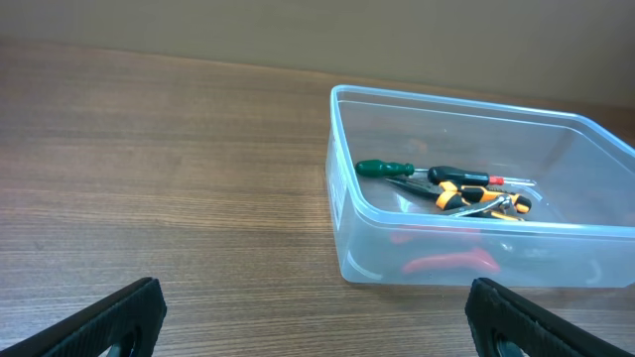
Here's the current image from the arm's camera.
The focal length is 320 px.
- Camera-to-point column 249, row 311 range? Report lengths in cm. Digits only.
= 24.2
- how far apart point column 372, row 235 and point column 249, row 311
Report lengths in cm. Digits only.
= 11.1
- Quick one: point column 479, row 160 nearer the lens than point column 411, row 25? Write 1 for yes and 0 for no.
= 1
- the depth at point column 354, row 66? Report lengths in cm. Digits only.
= 60.6
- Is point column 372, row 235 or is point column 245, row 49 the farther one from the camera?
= point column 245, row 49
